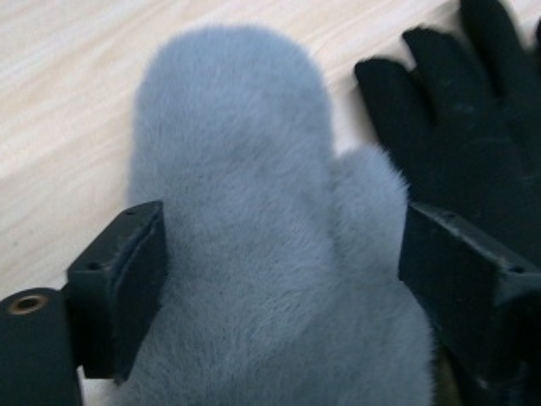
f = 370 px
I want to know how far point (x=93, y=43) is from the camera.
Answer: 184 mm
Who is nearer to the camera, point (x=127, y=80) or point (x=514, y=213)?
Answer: Point (x=514, y=213)
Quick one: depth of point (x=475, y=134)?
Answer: 130 mm
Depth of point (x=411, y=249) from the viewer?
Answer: 94 mm
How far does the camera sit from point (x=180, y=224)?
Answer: 101 mm
